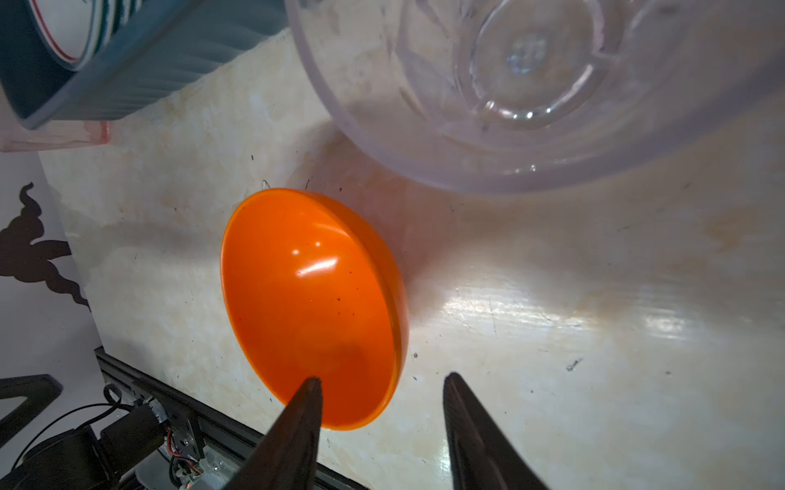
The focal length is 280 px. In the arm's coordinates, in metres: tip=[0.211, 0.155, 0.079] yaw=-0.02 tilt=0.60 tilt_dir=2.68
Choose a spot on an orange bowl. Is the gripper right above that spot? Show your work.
Orange bowl: pixel (315, 293)
Where the gripper would land: (397, 365)
Offset right in the picture: about -0.085 m
Offset up in the picture: about -0.009 m (as if seen from straight overhead; perspective puts the point's pixel above the landing spot)
Picture right, in the arm's axes = (cos(yaw), sin(yaw)) = (cos(-0.02), sin(-0.02)) = (1.000, -0.020)
Picture up, in the arm's axes = (-sin(yaw), cos(yaw)) = (0.020, 1.000)
Move = offset right * picture right + offset up * picture up = -0.085 * (1.000, -0.020) + (-0.009) * (0.020, 1.000) = (-0.085, -0.007) m
Goal = tip + move = (0.211, 0.155) + (-0.085, -0.007) = (0.126, 0.148) m
Distance to move = sqrt((-0.085)^2 + (-0.007)^2) = 0.085 m
Lined up (within 0.02 m)? 0.085 >= 0.02, so no
